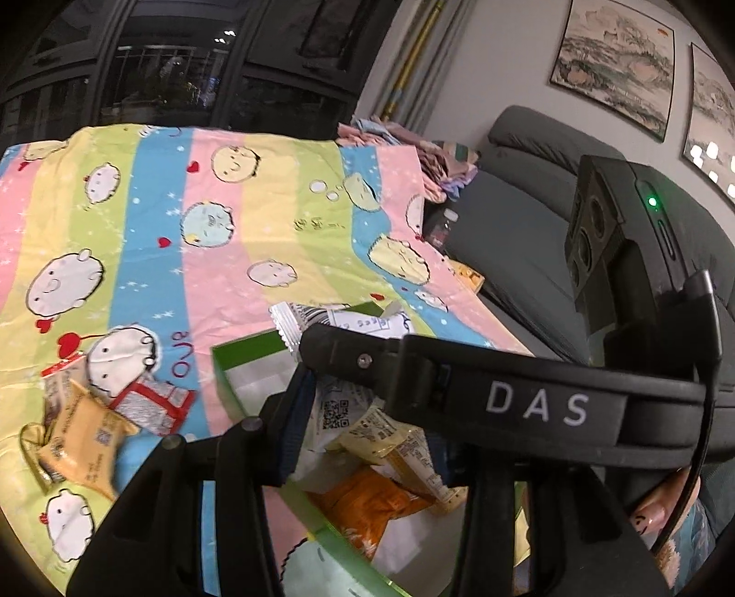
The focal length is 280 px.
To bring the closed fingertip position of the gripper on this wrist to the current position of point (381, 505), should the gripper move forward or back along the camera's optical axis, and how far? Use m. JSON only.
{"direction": "forward", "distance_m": 0.030}

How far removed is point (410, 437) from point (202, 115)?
4.145 ft

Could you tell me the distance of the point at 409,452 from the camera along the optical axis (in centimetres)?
23.9

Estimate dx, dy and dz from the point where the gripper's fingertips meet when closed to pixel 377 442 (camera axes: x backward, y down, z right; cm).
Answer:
(-9.0, 8.7, 0.8)

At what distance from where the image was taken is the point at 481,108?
1017 mm

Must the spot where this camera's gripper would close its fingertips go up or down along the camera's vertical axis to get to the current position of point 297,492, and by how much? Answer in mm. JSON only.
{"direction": "down", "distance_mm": 83}

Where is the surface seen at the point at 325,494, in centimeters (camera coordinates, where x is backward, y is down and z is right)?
(-16.3, 13.6, -3.0)

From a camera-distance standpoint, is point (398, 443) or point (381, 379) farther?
point (398, 443)

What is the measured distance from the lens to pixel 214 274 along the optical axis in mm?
385

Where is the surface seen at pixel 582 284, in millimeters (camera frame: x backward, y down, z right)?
(-104, -8, 100)

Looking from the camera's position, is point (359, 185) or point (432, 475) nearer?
point (432, 475)

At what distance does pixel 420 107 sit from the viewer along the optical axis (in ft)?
3.66

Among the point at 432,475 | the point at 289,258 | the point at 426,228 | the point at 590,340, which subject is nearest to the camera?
the point at 590,340

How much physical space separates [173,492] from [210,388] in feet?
0.78

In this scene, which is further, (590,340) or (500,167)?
(500,167)

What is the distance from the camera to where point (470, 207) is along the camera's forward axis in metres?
0.75

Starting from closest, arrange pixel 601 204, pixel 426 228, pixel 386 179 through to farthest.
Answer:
pixel 601 204 → pixel 386 179 → pixel 426 228

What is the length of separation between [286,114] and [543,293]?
4.193 feet

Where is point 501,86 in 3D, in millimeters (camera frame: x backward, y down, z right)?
(-917, -1000, 621)

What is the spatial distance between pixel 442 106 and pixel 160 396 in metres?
1.54

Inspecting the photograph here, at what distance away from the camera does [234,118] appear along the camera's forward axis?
0.90 metres

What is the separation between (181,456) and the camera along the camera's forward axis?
2.10 inches

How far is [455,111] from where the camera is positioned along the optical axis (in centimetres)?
110.8

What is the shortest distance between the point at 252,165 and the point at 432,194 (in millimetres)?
456

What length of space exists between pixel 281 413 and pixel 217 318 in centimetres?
29.6

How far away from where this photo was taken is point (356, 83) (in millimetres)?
1089

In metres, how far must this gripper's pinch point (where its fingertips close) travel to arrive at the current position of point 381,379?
0.06
